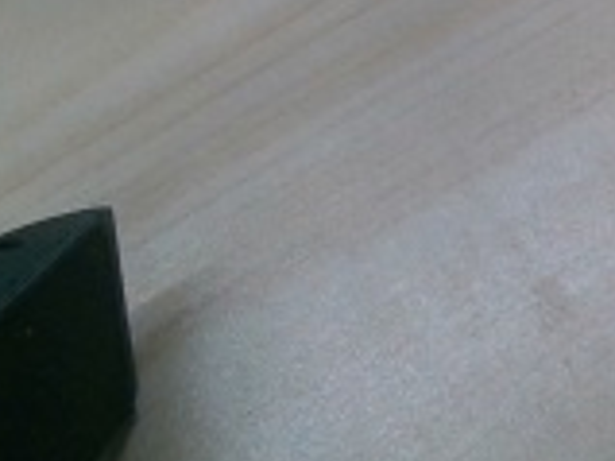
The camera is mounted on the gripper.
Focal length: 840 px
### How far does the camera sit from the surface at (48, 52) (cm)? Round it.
Maybe 13 centimetres.

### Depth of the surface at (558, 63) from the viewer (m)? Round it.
The surface at (558, 63) sits about 0.11 metres away.

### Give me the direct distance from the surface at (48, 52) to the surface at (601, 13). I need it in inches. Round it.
I'd say 3 inches.

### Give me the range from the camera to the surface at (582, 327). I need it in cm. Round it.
It's 10 centimetres away.

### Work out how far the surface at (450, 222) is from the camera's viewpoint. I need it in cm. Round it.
I'd say 11 centimetres.

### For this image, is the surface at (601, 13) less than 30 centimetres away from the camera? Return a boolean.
true

